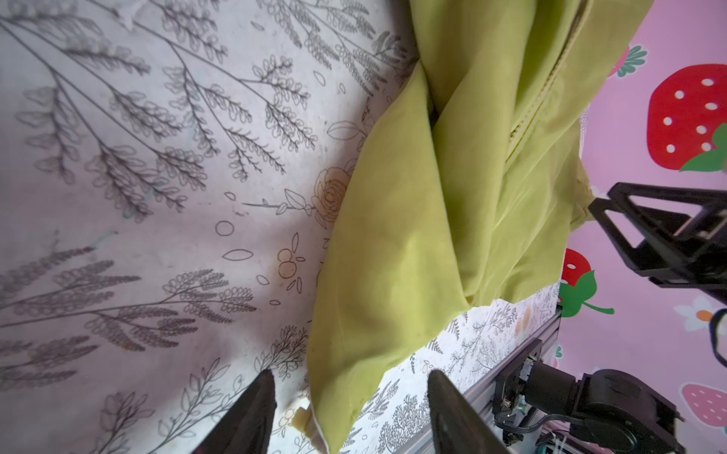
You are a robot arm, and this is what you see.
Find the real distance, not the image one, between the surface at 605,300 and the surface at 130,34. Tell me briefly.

The straight-line distance between the surface at 605,300 and the surface at 130,34 is 811 mm.

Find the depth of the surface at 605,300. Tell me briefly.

The camera sees the surface at 605,300 at a depth of 560 mm.

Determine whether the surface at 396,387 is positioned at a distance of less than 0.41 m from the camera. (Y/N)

Y.

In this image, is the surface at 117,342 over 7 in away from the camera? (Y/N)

N.

